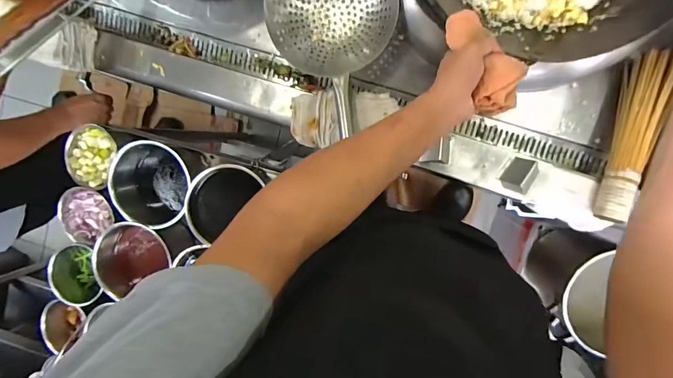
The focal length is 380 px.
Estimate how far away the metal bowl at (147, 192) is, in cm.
71.2
